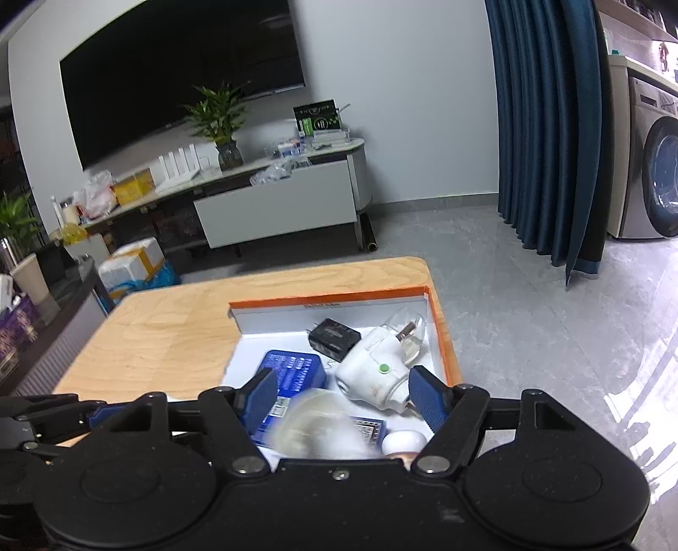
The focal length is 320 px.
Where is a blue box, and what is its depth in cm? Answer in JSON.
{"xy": [300, 371], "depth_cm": 27.3}
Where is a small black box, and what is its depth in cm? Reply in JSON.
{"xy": [333, 339], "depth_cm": 31.8}
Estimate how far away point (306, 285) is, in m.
0.46
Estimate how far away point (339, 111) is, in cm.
128.6
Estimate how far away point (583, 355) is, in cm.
67.8
